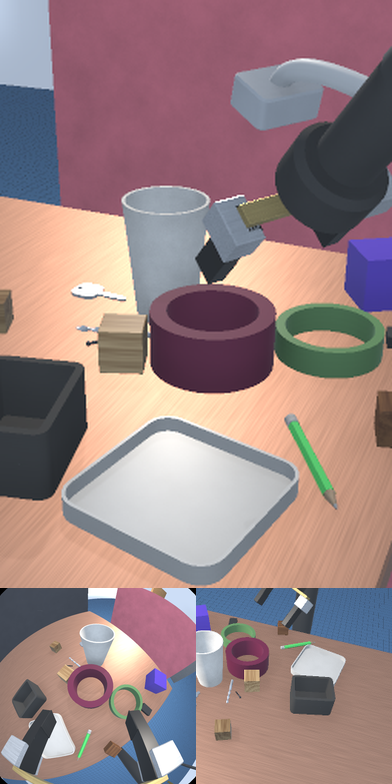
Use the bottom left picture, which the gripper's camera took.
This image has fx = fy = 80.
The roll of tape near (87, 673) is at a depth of 0.216 m.
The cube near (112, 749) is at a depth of 0.153 m.
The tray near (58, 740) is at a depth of 0.172 m.
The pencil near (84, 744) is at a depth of 0.172 m.
